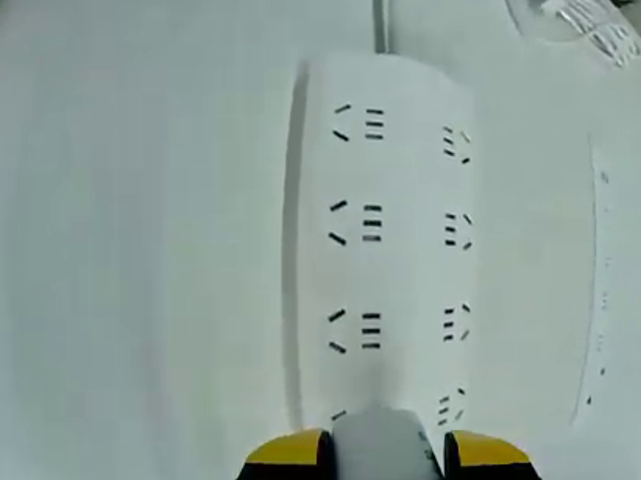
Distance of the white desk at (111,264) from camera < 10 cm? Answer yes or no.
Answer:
no
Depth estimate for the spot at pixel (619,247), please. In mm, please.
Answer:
232 mm
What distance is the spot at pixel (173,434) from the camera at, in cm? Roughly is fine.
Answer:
13 cm
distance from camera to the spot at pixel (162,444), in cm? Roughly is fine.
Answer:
13 cm
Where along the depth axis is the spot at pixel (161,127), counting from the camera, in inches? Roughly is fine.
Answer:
5 in
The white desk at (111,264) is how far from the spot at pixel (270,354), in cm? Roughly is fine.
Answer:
9 cm
